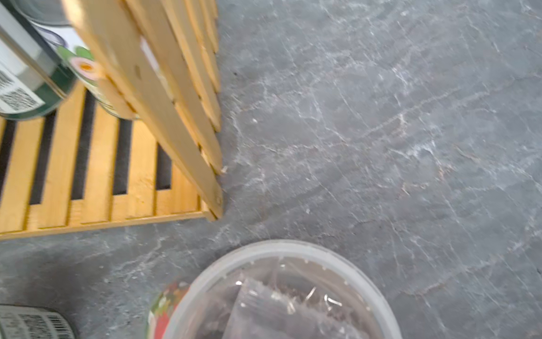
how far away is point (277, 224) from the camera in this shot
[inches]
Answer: 9.3
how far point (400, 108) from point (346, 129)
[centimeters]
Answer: 5.0
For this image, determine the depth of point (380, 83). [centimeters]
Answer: 28.1
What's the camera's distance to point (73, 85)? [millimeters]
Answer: 274
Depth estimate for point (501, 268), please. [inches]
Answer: 8.3
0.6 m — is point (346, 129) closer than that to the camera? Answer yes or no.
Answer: yes
